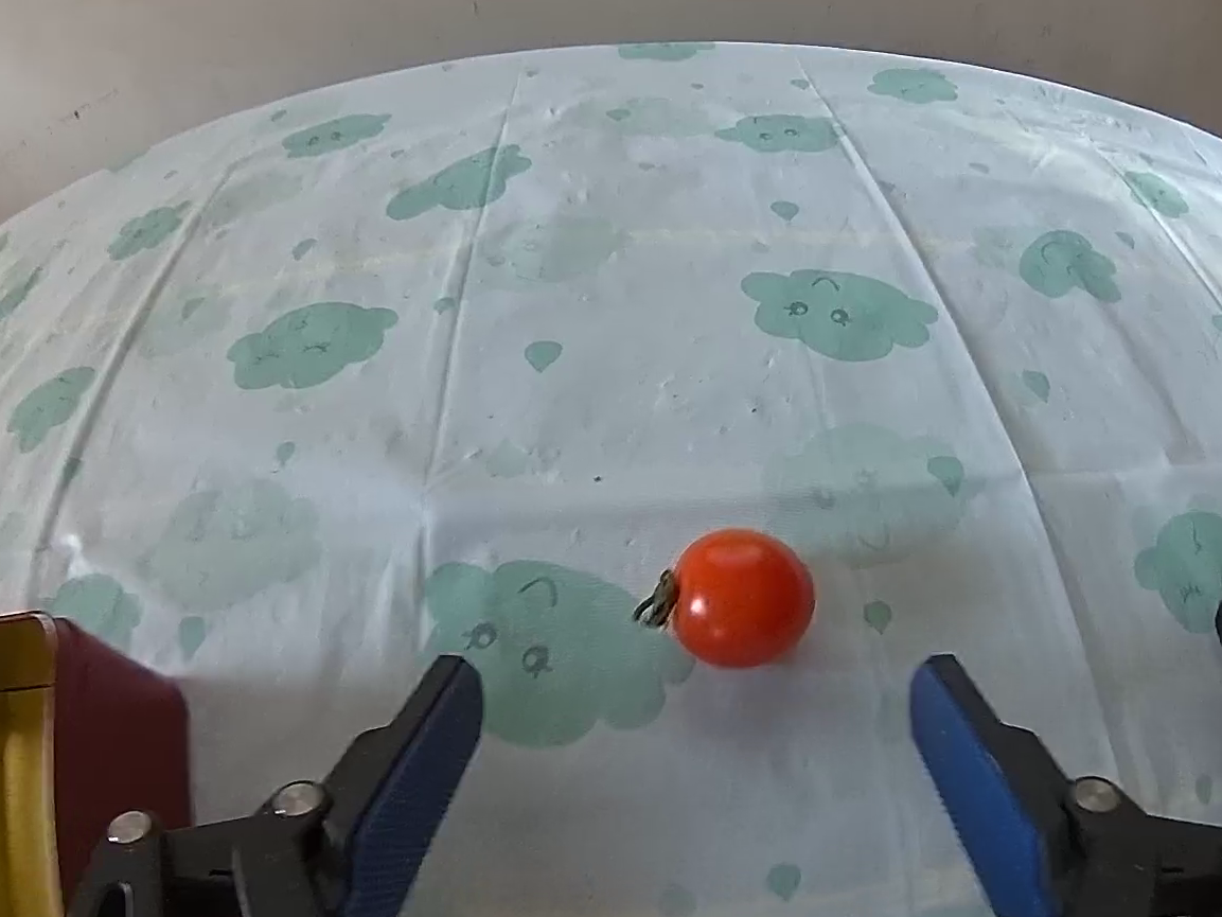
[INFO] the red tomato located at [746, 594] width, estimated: 29 millimetres
